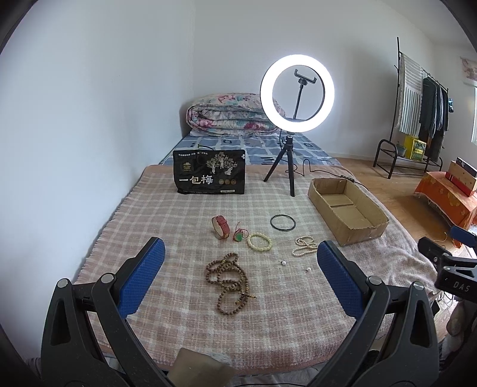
Let me know the length of the black snack bag. Approximately 23.4 cm.
To pick up the black snack bag, how wide is it across? Approximately 14.1 cm.
Depth estimate for the black snack bag, please. Approximately 58.7 cm.
Compare the cardboard box at pixel [355, 219] with the plaid blanket at pixel [295, 324]: which one is closer to the camera? The plaid blanket.
